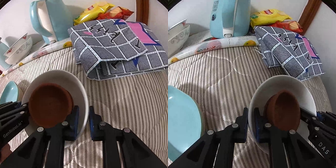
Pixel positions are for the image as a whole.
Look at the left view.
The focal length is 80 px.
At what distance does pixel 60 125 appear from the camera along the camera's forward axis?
7.1 cm

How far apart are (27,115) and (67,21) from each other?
1.030 feet

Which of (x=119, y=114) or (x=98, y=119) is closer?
(x=98, y=119)

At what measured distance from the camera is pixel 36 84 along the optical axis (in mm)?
127

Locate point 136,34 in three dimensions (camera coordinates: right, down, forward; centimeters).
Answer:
(14.2, -13.8, 14.9)

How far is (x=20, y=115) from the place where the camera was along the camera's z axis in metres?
0.073

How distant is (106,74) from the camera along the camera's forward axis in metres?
0.162

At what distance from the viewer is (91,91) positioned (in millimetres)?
161

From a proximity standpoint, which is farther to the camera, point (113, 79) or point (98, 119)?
point (113, 79)

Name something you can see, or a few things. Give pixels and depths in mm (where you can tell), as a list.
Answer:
- light blue kettle (53, 20)
- white plate (61, 77): 126 mm
- brown bowl (49, 104): 117 mm
- folded grey checked cloth (121, 49): 162 mm

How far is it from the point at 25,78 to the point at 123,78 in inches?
12.17

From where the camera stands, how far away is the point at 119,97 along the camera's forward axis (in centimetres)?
14.4

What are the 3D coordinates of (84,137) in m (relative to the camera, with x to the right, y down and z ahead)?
(0.001, 0.097, 0.121)

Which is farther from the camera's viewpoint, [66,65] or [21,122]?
[66,65]

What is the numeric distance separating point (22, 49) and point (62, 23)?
21.5cm

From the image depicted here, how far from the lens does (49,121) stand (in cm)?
10.6

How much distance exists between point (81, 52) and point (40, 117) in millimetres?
137

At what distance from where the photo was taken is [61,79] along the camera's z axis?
0.419 feet
